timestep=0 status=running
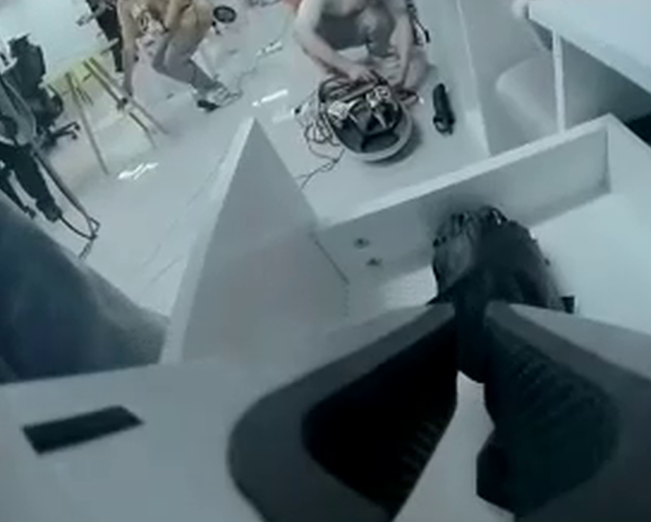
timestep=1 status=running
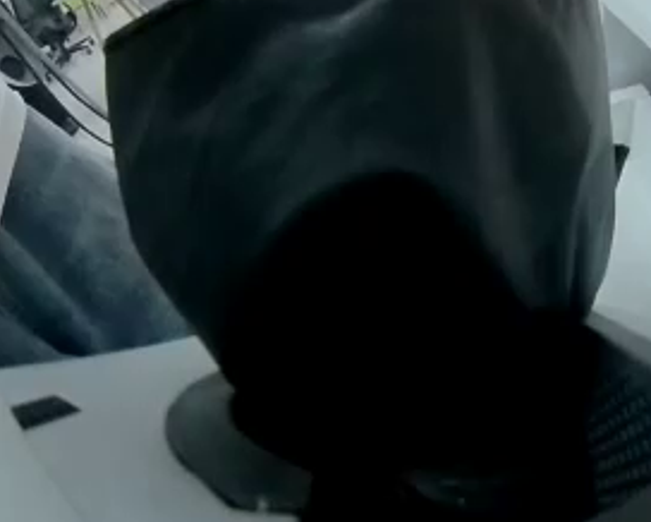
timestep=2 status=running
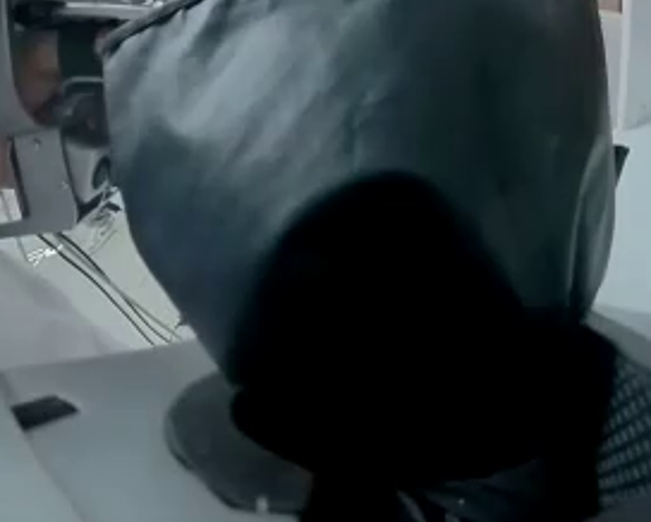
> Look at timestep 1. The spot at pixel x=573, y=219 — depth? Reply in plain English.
Maybe 0.07m.
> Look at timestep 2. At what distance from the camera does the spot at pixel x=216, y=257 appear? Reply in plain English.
Looks like 0.07m.
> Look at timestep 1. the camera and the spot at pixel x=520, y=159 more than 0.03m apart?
yes
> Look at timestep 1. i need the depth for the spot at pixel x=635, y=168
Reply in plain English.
I'd estimate 0.26m.
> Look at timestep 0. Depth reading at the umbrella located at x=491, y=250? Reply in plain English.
About 0.23m from the camera.
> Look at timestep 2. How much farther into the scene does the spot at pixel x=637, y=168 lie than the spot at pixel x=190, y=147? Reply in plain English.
Something like 0.30m.
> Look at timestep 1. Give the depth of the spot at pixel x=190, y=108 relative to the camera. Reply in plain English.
Around 0.07m.
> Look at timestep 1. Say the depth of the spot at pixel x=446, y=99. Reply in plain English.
About 0.06m.
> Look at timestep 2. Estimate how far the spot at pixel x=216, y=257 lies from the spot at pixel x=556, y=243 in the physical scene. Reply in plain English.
roughly 0.07m
